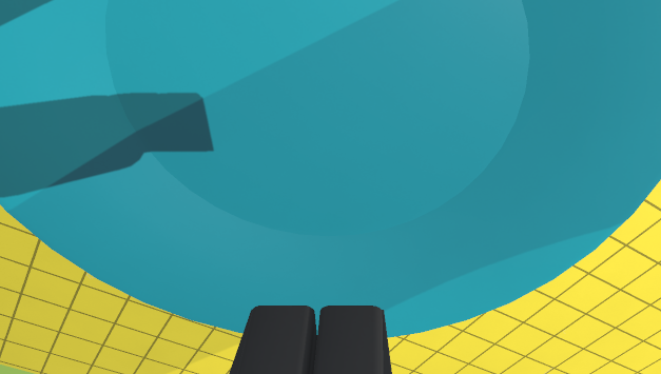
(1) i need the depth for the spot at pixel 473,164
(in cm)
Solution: 18.6
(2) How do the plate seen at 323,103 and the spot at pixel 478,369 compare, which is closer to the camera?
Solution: plate seen at 323,103
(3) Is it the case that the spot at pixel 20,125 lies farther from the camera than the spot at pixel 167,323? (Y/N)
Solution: N.
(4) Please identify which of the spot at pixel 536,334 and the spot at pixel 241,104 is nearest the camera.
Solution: spot at pixel 241,104
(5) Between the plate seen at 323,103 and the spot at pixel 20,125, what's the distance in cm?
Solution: 9.7
